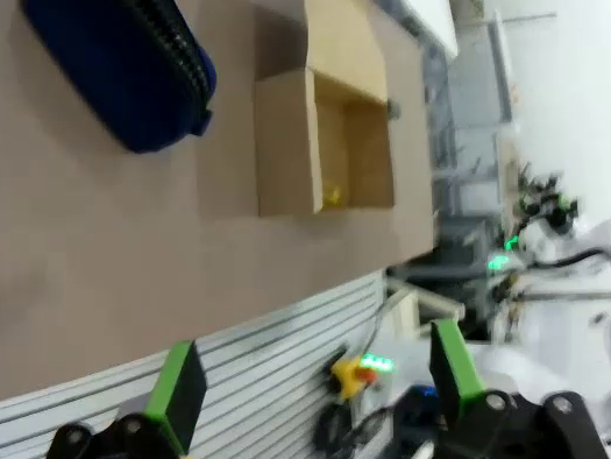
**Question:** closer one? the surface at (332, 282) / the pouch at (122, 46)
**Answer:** the pouch at (122, 46)

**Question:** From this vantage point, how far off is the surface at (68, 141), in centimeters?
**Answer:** 32.3 cm

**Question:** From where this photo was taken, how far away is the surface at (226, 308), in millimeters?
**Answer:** 484 mm

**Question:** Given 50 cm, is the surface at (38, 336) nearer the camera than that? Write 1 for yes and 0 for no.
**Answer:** 1

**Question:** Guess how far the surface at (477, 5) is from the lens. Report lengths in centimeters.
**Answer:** 332.3 cm

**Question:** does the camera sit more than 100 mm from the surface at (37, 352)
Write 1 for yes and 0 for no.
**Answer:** 1

